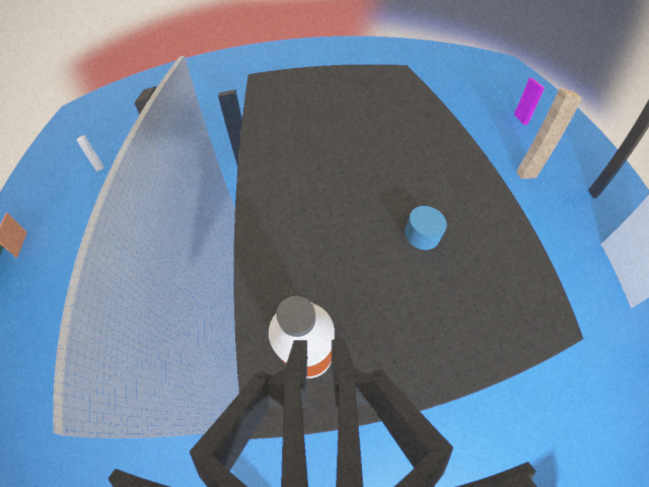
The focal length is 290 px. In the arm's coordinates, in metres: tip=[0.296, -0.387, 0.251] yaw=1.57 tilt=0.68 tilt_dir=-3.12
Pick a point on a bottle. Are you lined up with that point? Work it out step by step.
Bottle: pixel (299, 325)
Going straight down, the gripper lands at: (323, 380)
Offset right in the image ≈ -0.016 m
Offset up in the image ≈ 0.026 m
Image right, in the arm's axes = (cos(yaw), sin(yaw)) = (cos(1.57), sin(1.57)) = (0.001, 1.000)
Image up, in the arm's axes = (-sin(yaw), cos(yaw)) = (-1.000, 0.001)
Move = offset right × image right + offset up × image up = -0.016 × (0.001, 1.000) + 0.026 × (-1.000, 0.001) = (-0.026, -0.016) m
New position = tip + move = (0.296, -0.387) + (-0.026, -0.016) = (0.270, -0.403) m
Length of the move = √((-0.026)² + (-0.016)²) = 0.031 m
Lined up (within 0.02 m)? 0.031 ≥ 0.02, so no
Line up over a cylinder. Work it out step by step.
Cylinder: pixel (425, 227)
Going straight down, the gripper lands at: (323, 380)
Offset right in the image ≈ 0.161 m
Offset up in the image ≈ 0.209 m
Image right, in the arm's axes = (cos(yaw), sin(yaw)) = (cos(1.57), sin(1.57)) = (0.001, 1.000)
Image up, in the arm's axes = (-sin(yaw), cos(yaw)) = (-1.000, 0.001)
Move = offset right × image right + offset up × image up = 0.161 × (0.001, 1.000) + 0.209 × (-1.000, 0.001) = (-0.209, 0.161) m
New position = tip + move = (0.296, -0.387) + (-0.209, 0.161) = (0.087, -0.226) m
Length of the move = √((-0.209)² + 0.161²) = 0.264 m
Lined up before moving (within 0.02 m)? 0.264 ≥ 0.02, so no
